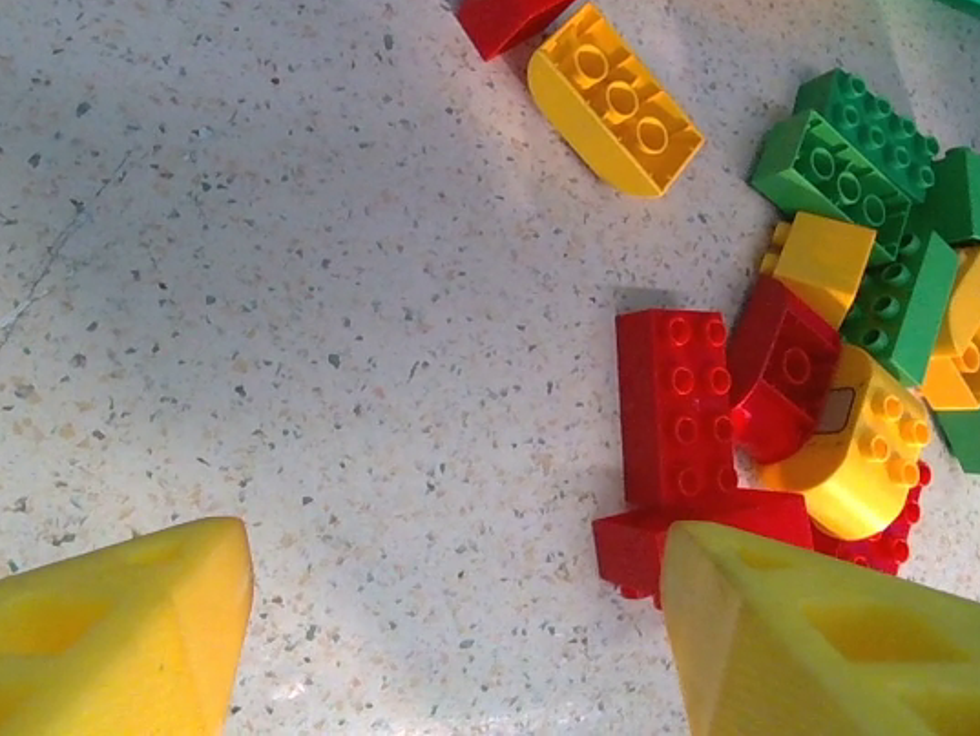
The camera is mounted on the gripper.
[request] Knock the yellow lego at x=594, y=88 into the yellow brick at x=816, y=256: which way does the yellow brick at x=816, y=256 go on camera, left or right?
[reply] right
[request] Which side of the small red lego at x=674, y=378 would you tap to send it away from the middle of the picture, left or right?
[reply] left
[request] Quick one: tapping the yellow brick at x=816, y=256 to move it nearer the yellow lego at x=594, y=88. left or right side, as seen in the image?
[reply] right
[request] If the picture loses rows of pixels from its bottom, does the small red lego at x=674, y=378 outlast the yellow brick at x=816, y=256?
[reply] no
